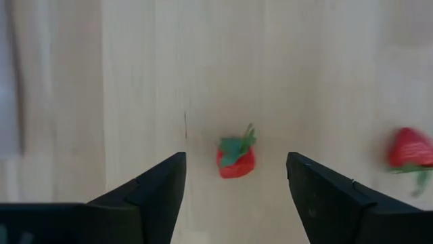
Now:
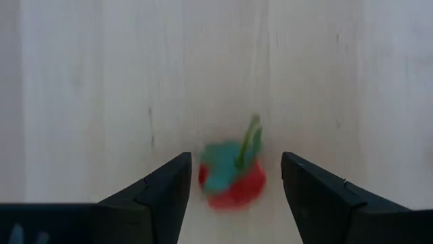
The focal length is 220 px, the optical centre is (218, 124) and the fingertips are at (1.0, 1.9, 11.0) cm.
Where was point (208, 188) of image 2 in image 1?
[222, 165]
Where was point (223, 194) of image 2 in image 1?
[231, 169]
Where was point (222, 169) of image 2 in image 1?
[230, 153]
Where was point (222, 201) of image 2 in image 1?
[230, 174]
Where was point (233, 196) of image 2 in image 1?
[237, 170]
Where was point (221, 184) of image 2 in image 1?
[230, 163]
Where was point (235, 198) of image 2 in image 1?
[238, 172]
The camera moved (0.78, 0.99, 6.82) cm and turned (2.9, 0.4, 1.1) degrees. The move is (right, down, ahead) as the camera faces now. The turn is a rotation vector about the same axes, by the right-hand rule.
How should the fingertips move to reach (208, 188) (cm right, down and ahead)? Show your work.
In image 1: (222, 165)
Lens distortion: small
Corrected for the turn = (222, 165) rotated by (-2.9, -0.4, -1.1) degrees = (221, 177)
Disparity in x = 221 - 208 = 13 px
Pixels from centre = 221 - 218 = 3 px
Depth = (focal length · move right - pixels from centre · move ahead) / disparity = (220 · 0.78 - 3 · 6.82) / 13 = (171.6 - 20.46) / 13 = 151.14 / 13 = 11.6 cm
Right of the camera = (x - centre x) · depth / focal length = (208 - 218) · 11.6 / 220 = -0.5 cm
Down from the camera = (y - centre y) · depth / focal length = (188 - 124) · 11.6 / 220 = 3.4 cm
From the fingertips = (right, down, depth) - fingertips = (-0.5, 3.4, 11.6) - (1.0, 1.9, 11.0) = (-1.5, 1.5, 0.6) cm
Between the fingers? maybe
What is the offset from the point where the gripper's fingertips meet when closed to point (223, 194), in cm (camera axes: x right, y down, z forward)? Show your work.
In image 1: (231, 169)
Lens distortion: small
Corrected for the turn = (231, 169) rotated by (-2.9, -0.4, -1.1) degrees = (231, 180)
Disparity in y = 180 - 194 = -14 px
Pixels from centre = 180 - 124 = 56 px
Depth = (focal length · move down - pixels from centre · move ahead) / disparity = (220 · 0.99 - 56 · 6.82) / (-14) = (217.8 - 381.92) / (-14) = -164.12 / (-14) = 11.7 cm
Right of the camera = (x - centre x) · depth / focal length = (223 - 218) · 11.7 / 220 = 0.3 cm
Down from the camera = (y - centre y) · depth / focal length = (194 - 124) · 11.7 / 220 = 3.7 cm
From the fingertips = (right, down, depth) - fingertips = (0.3, 3.7, 11.7) - (1.0, 1.9, 11.0) = (-0.7, 1.8, 0.7) cm
Between the fingers? no
